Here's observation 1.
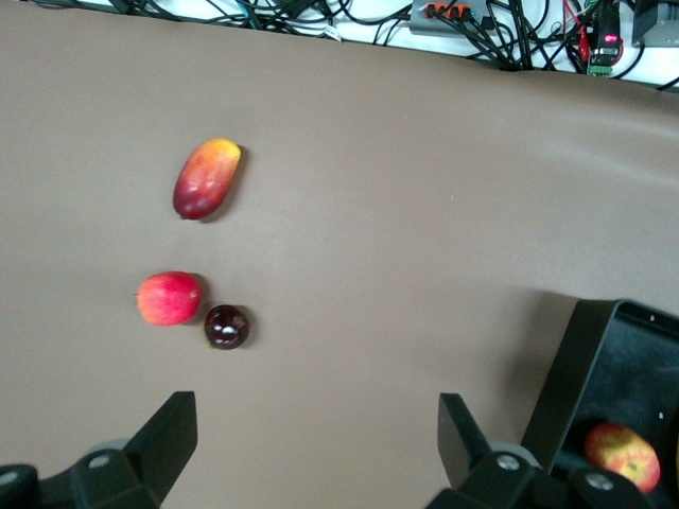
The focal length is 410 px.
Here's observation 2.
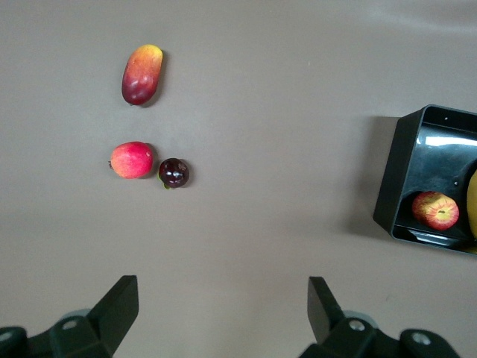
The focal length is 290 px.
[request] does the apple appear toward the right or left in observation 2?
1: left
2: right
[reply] 2
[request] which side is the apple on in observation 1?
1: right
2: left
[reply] 2
